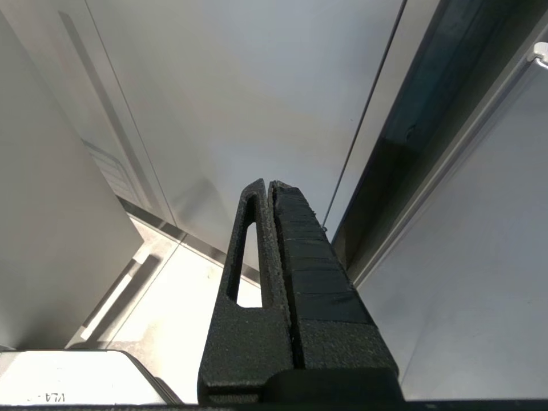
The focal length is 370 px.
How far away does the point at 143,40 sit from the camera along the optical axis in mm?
379

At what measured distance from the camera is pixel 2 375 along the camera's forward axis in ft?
1.783

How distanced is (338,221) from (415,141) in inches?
6.77

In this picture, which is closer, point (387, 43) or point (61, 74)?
point (387, 43)

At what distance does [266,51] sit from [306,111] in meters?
0.069

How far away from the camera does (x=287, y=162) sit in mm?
437

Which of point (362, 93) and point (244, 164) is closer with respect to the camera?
point (362, 93)

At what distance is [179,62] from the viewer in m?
0.382

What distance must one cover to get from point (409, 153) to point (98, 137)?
54.7 centimetres

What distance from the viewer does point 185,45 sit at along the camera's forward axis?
0.356 m

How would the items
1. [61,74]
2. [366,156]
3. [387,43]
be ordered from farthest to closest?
[61,74]
[366,156]
[387,43]

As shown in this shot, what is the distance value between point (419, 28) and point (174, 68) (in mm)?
251

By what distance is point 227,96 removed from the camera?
39.1 cm

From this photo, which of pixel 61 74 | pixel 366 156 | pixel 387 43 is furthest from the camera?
pixel 61 74

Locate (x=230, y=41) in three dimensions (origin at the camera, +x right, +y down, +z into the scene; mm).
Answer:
(-39, -146, 326)

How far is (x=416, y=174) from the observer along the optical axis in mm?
387

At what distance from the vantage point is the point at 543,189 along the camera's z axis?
289 millimetres

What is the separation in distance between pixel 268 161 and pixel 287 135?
0.225ft

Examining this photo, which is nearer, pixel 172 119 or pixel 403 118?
pixel 403 118

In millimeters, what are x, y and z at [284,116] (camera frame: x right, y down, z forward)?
(10, -90, 376)

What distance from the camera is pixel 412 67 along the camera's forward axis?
27.2 cm

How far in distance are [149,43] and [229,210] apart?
1.102ft

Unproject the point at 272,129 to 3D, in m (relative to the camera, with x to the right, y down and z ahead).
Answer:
(-0.003, -0.082, 0.403)
